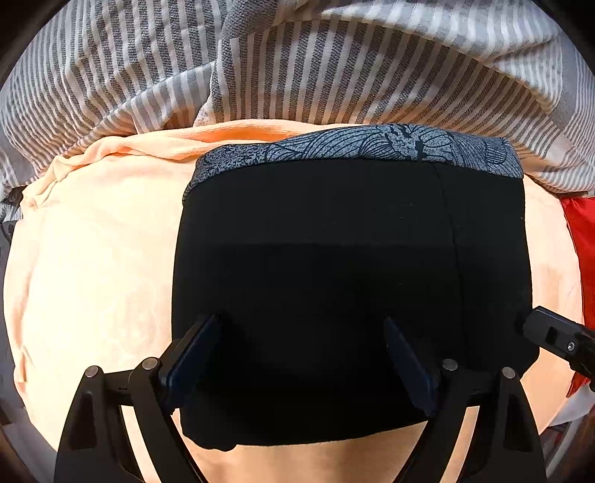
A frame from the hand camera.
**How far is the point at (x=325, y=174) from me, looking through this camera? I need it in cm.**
13.2 cm.

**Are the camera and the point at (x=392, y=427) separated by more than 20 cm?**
nope

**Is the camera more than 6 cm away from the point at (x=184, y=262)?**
yep

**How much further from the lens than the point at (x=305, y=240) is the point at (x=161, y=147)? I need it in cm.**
Roughly 6.0 cm farther from the camera.

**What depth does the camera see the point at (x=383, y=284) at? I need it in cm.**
Approximately 11.4 cm.

